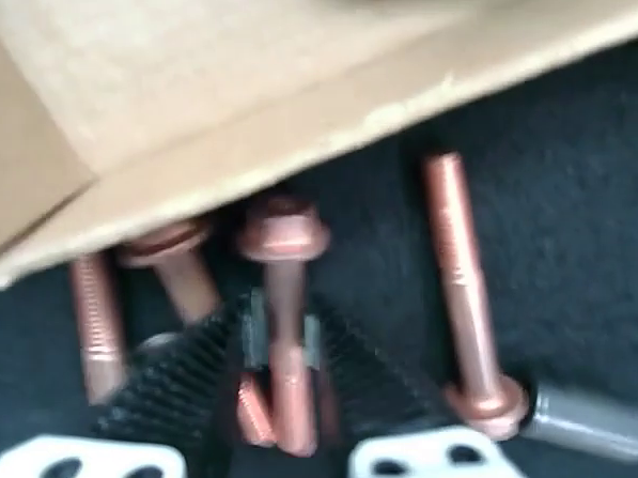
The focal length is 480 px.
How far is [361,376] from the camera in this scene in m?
0.096

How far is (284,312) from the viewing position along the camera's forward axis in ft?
0.397

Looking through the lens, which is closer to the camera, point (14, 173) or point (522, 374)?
point (14, 173)

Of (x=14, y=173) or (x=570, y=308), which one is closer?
(x=14, y=173)

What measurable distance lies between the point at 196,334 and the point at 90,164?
0.171 ft

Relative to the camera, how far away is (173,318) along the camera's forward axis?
5.40 inches

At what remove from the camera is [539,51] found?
7.3 cm

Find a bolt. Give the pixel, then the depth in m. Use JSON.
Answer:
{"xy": [284, 301], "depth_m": 0.120}

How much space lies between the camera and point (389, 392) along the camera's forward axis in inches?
3.60

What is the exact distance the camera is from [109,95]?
0.384 feet

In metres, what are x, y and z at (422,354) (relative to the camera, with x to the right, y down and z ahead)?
(0.030, 0.033, 0.139)

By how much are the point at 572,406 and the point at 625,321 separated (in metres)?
0.028

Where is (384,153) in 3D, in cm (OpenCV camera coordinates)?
(1.7, -2.2, 12.2)

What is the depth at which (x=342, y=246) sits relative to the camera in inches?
5.11

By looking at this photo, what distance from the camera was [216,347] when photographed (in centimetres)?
10.7

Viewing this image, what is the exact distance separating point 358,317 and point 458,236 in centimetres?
3.6

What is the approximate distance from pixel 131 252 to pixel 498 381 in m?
0.104
